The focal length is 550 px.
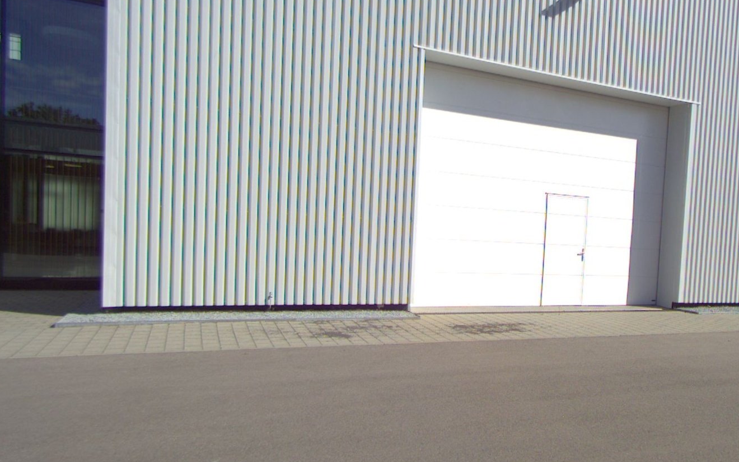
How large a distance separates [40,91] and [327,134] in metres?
5.95

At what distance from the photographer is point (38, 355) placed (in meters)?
5.89

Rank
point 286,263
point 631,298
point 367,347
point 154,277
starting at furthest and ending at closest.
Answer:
1. point 631,298
2. point 286,263
3. point 154,277
4. point 367,347

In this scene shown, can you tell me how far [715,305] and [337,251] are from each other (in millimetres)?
8509

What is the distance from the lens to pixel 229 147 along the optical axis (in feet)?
28.3

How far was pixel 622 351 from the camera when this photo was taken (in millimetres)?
6912

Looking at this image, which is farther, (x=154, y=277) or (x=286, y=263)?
(x=286, y=263)

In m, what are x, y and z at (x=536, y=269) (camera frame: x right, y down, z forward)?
(3.45, 0.75, 11.08)

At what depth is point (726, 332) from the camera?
8.61 metres

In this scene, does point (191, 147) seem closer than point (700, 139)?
Yes

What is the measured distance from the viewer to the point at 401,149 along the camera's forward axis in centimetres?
947

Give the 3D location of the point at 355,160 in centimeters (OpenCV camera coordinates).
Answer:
(-21, -110, 919)

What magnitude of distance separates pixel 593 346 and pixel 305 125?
17.8ft

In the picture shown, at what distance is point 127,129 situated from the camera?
8.24m

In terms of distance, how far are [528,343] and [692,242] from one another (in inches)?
272

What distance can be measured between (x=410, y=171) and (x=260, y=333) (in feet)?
12.6

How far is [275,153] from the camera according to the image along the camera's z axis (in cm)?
888

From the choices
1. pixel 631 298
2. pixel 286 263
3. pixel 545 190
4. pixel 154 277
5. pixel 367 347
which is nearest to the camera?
pixel 367 347

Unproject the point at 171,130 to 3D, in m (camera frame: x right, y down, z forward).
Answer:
(-2.81, -1.37, 8.44)

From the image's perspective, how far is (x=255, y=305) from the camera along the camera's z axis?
893cm

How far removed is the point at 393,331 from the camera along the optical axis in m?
7.67

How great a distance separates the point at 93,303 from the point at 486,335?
588 cm

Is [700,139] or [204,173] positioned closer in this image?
[204,173]
